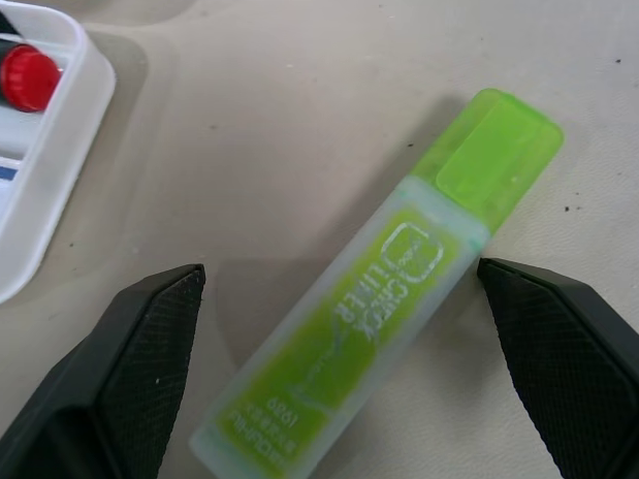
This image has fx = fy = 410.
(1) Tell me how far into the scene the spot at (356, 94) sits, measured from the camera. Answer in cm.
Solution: 12 cm
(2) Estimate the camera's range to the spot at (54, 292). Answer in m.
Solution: 0.11 m
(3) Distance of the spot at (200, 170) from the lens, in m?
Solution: 0.12 m
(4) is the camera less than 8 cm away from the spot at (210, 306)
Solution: no
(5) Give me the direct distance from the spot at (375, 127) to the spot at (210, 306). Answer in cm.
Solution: 7 cm
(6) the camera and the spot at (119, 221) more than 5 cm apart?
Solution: yes
